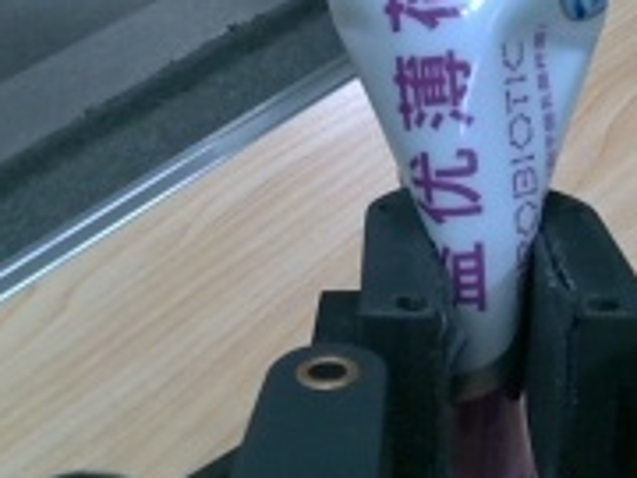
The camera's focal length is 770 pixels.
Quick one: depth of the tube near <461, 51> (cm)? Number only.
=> 7.8
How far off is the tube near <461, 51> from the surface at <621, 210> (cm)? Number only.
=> 27.8
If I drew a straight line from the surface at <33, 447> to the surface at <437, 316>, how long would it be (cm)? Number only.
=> 27.0
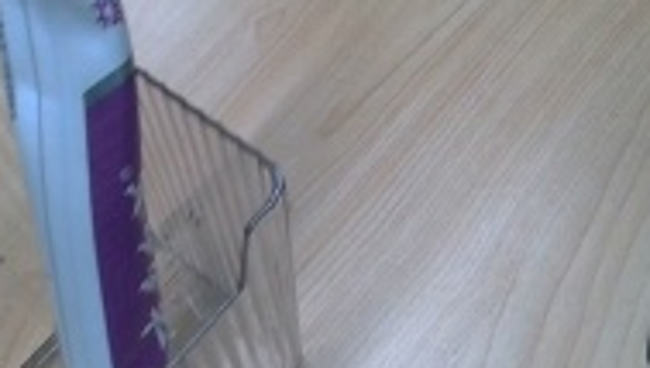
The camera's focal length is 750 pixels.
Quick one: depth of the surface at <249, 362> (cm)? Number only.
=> 20.3
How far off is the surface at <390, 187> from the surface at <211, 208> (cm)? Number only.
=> 9.6
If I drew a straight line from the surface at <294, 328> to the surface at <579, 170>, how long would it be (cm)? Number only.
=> 12.9
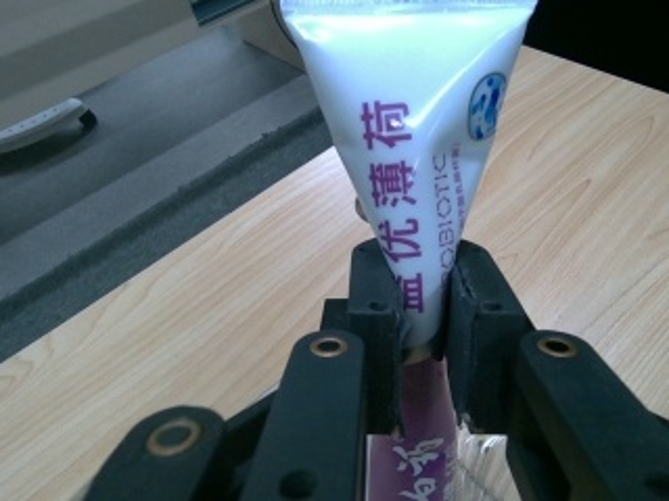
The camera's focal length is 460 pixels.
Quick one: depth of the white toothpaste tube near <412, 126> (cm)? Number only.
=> 7.5
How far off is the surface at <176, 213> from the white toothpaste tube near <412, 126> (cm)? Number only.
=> 130.9
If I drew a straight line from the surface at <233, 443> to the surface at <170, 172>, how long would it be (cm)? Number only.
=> 146.2
